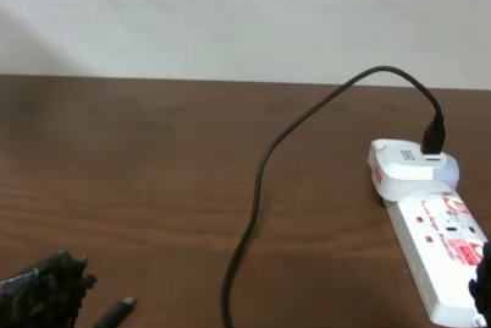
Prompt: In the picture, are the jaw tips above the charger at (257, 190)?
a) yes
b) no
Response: b

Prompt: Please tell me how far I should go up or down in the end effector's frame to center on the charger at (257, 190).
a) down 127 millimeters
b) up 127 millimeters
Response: a

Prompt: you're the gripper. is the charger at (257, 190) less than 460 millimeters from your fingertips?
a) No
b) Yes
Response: b

